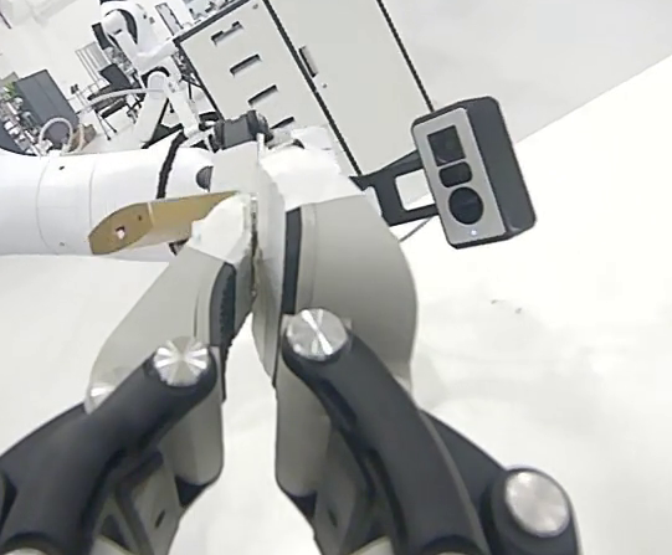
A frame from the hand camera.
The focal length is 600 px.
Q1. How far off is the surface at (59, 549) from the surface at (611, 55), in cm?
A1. 259 centimeters

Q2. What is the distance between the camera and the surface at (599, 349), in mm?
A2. 372 millimeters

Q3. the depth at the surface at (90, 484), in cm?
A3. 7 centimeters

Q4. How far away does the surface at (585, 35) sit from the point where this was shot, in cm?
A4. 253 centimeters

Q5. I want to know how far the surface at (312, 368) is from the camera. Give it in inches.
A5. 3 inches

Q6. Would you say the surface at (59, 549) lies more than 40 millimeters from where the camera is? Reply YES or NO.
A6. YES

